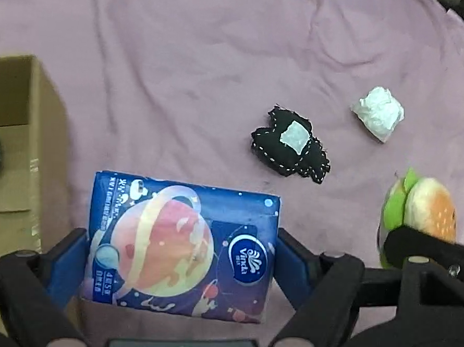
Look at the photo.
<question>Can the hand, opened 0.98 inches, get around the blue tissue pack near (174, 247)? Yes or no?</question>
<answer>No</answer>
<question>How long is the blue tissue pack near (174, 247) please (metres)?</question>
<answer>I'd guess 0.066 metres.</answer>
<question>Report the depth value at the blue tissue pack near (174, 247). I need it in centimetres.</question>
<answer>About 13.1 centimetres.</answer>
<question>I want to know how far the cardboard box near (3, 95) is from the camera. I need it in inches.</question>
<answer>That's 9.7 inches.</answer>
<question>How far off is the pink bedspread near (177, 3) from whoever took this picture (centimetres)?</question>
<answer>36.0 centimetres.</answer>
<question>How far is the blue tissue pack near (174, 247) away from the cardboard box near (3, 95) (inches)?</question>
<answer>Around 7.1 inches.</answer>
